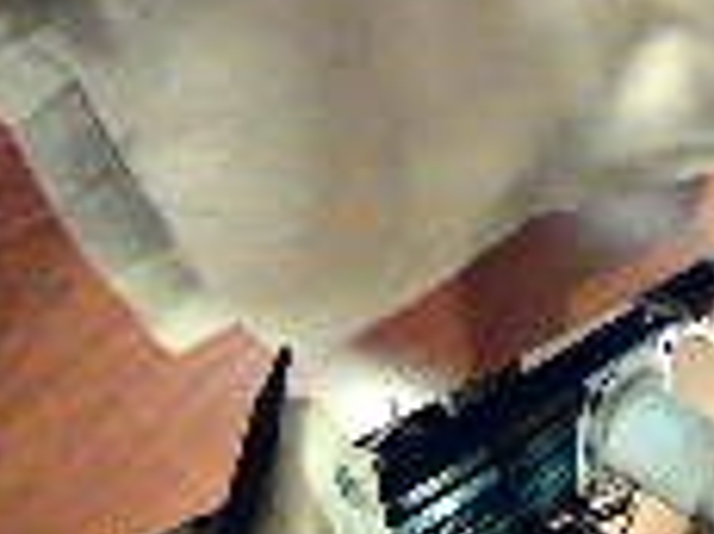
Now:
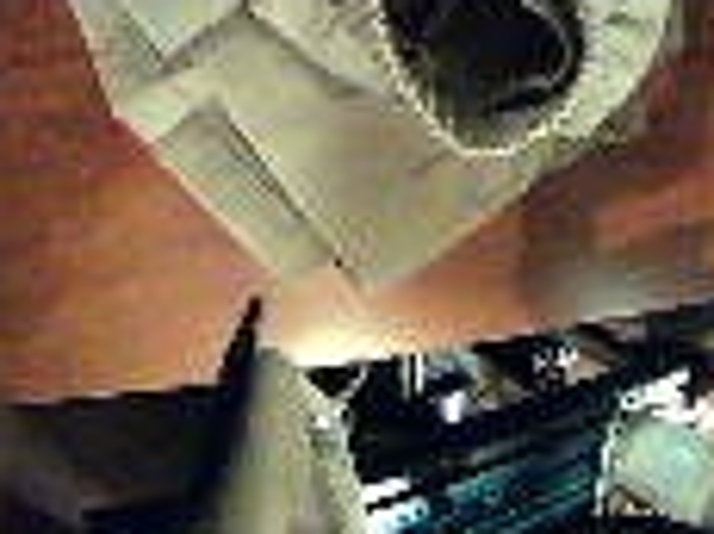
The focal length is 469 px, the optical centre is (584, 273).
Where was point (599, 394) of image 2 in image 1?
[563, 384]
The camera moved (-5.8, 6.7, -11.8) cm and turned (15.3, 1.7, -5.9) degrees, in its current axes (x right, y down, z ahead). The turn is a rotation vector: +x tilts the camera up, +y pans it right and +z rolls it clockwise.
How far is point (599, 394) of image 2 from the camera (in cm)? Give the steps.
In image 1: (563, 384)
Lens distortion: small
With the camera's turn undone = (563, 384) rotated by (-15.3, -1.7, 5.9) degrees = (526, 525)
Disparity in y = 525 - 394 = 131 px
Pixels from centre = 525 - 273 = 252 px
Depth = (focal length * move down - pixels from centre * move ahead) / disparity = (469 * 6.7 - 252 * (-11.8)) / 131 = (3142.3 - (-2973.6)) / 131 = 6115.9 / 131 = 46.7 cm
